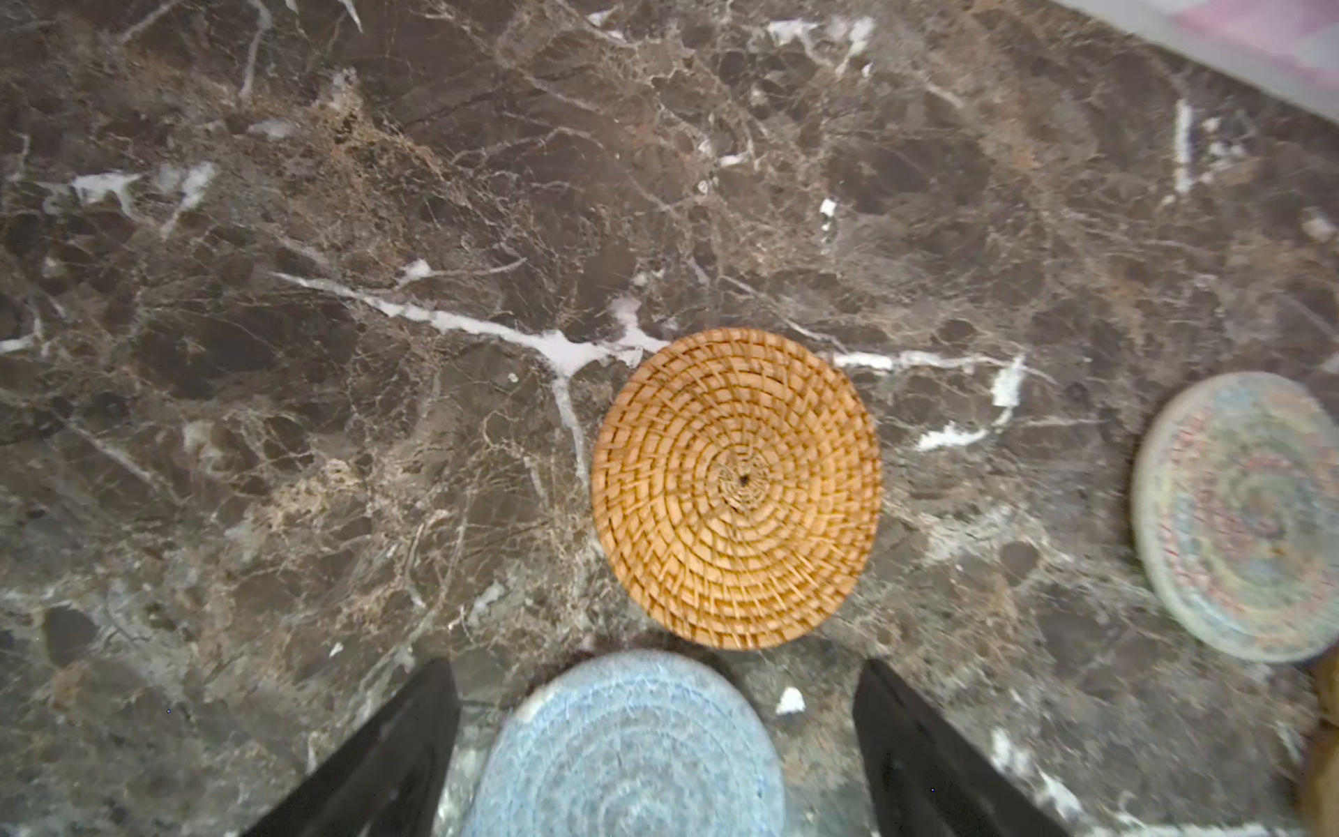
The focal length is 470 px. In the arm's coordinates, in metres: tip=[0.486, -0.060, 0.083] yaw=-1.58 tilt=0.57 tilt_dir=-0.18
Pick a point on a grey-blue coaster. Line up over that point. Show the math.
Grey-blue coaster: pixel (630, 745)
Spot straight below the gripper: (625, 594)
Gap right in the picture ≈ 0.001 m
Gap up in the picture ≈ -0.047 m
Picture right, in the arm's axes = (cos(yaw), sin(yaw)) = (cos(-1.58), sin(-1.58)) = (-0.009, -1.000)
Picture up, in the arm's axes = (-sin(yaw), cos(yaw)) = (1.000, -0.009)
Move = gap right × picture right + gap up × picture up = 0.001 × (-0.009, -1.000) + (-0.047) × (1.000, -0.009) = (-0.047, -0.001) m
New position = tip + move = (0.486, -0.060) + (-0.047, -0.001) = (0.439, -0.061) m
Length of the move = √((-0.047)² + (-0.001)²) = 0.047 m
Lined up before the move (within 0.02 m)? 0.047 ≥ 0.02, so no
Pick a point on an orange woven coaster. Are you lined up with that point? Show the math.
Orange woven coaster: pixel (736, 489)
Spot straight below the gripper: (625, 594)
Gap right in the picture ≈ 0.039 m
Gap up in the picture ≈ 0.033 m
Picture right, in the arm's axes = (cos(yaw), sin(yaw)) = (cos(-1.58), sin(-1.58)) = (-0.009, -1.000)
Picture up, in the arm's axes = (-sin(yaw), cos(yaw)) = (1.000, -0.009)
Move = gap right × picture right + gap up × picture up = 0.039 × (-0.009, -1.000) + 0.033 × (1.000, -0.009) = (0.033, -0.039) m
New position = tip + move = (0.486, -0.060) + (0.033, -0.039) = (0.519, -0.099) m
Length of the move = √(0.033² + (-0.039)²) = 0.051 m
Lined up (within 0.02 m)? 0.051 ≥ 0.02, so no
